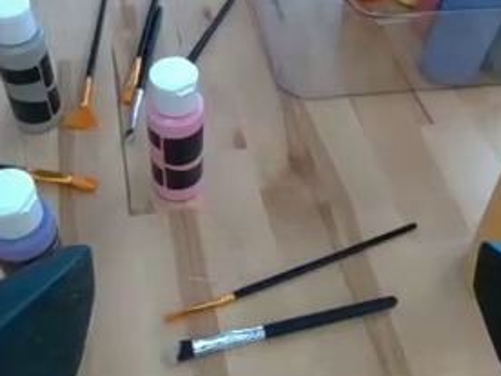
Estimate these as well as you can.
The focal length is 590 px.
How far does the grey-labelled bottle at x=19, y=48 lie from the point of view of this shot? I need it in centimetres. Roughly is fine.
36 centimetres
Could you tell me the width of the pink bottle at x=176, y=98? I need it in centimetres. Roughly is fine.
3 centimetres
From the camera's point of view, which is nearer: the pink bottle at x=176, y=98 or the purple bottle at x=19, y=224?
the purple bottle
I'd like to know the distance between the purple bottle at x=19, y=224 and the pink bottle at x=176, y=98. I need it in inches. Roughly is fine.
4 inches
